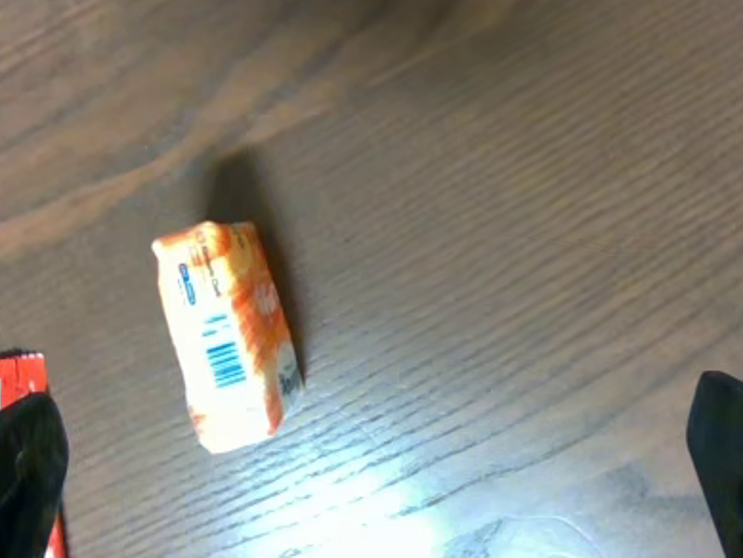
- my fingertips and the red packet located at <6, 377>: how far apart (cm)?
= 23.3
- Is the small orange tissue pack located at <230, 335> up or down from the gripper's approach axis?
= down
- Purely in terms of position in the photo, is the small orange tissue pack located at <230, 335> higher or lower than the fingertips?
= higher
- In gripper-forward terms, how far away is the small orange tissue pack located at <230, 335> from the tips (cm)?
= 9.7
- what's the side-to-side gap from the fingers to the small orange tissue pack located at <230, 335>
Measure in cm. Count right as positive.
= -4.5
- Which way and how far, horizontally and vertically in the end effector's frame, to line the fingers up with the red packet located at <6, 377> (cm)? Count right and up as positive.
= (-15.5, -10.5)
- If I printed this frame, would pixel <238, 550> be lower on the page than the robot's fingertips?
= yes
